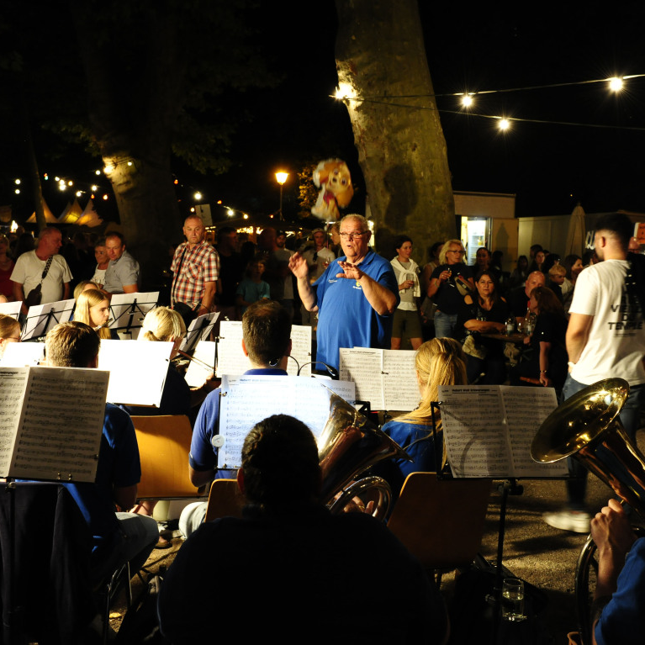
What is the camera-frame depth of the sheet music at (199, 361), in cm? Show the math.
Edge pixels: (213, 341), (193, 387)
Real size across the view ≈ 40.1 cm
Size in pixels = √((213 - 193)² + (387 - 341)²) = 50 px
Focal length ≈ 750 px
Distance from the camera = focal length · real size / size in pixels = 750 · 40.1 / 50 = 601.5 cm
